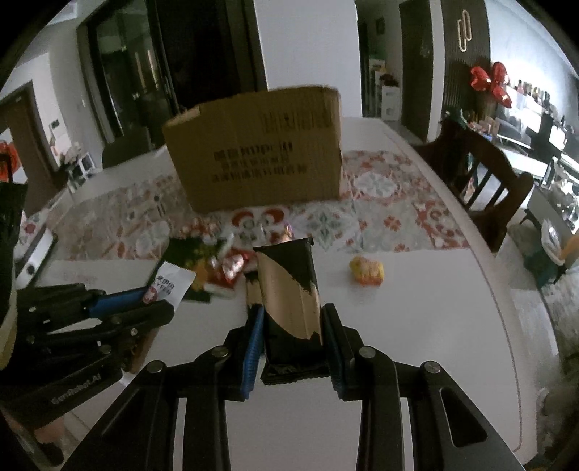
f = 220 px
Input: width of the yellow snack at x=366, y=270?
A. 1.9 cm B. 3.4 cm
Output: B. 3.4 cm
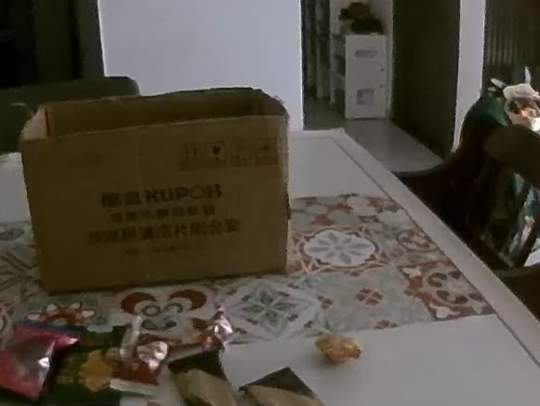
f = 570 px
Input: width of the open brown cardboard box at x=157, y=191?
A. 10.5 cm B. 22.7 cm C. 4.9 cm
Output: B. 22.7 cm
